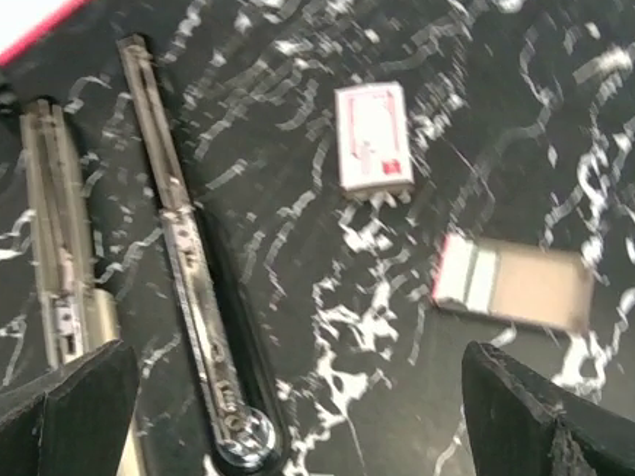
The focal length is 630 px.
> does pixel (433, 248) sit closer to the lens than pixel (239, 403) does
no
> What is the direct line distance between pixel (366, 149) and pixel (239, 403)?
roughly 16.2 cm
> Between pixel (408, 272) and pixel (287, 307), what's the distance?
roughly 6.8 cm
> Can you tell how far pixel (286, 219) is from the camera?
roughly 36.7 cm
